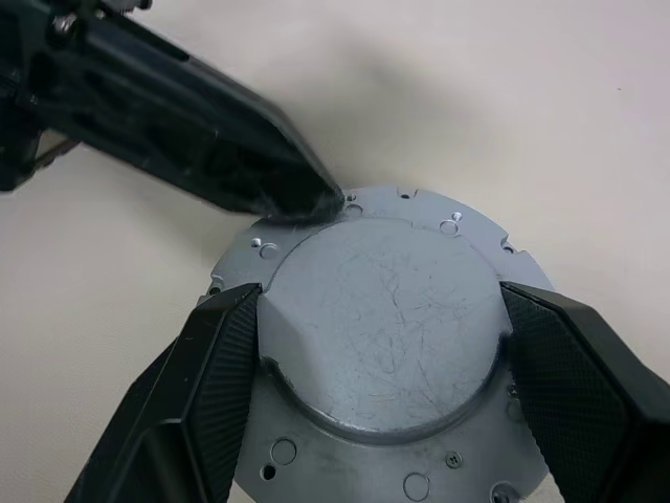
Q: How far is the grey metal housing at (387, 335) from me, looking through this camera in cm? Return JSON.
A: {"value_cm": 8.9}
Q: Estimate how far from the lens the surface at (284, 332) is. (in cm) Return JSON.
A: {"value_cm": 9.1}
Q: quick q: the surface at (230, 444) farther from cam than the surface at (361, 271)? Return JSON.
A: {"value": false}
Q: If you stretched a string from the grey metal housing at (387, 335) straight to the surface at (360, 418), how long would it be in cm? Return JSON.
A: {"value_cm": 1.9}
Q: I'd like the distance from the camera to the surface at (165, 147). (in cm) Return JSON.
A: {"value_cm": 8.8}
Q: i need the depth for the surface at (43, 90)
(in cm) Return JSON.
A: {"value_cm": 8.1}
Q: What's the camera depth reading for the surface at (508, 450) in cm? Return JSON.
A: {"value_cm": 8.0}
